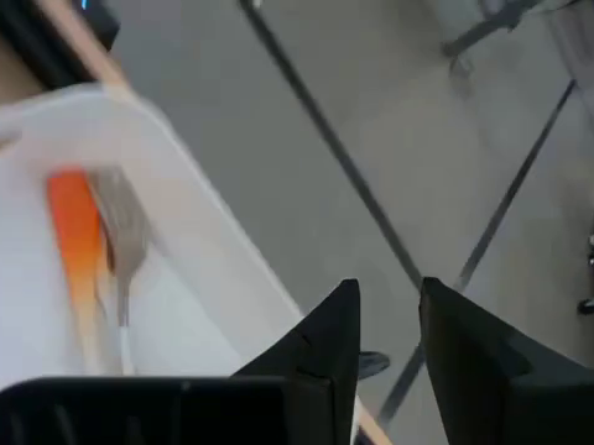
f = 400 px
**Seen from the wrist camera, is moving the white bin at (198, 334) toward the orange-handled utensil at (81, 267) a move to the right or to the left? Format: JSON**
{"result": "left"}

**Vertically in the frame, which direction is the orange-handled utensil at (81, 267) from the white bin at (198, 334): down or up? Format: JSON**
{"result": "up"}

